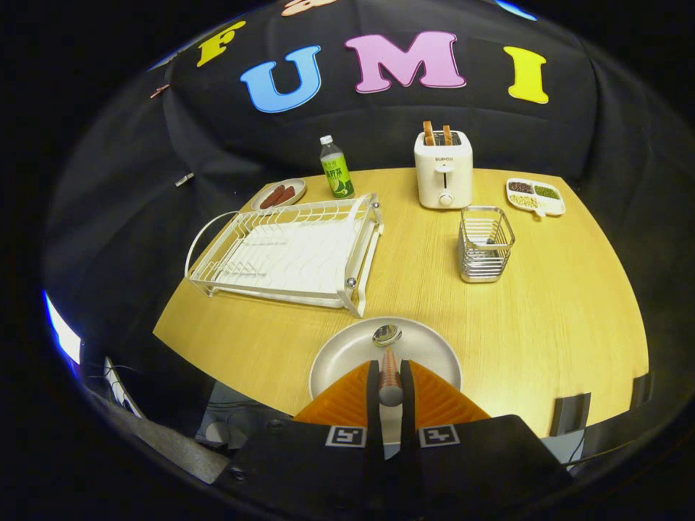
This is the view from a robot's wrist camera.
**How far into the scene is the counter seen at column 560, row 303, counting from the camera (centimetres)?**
It's 25.5 cm away.

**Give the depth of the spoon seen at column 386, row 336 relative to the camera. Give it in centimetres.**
I'd say 30.1 cm.

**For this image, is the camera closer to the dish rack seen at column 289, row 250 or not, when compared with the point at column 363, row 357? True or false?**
false

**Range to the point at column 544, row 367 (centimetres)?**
Estimated at 20.3 cm.

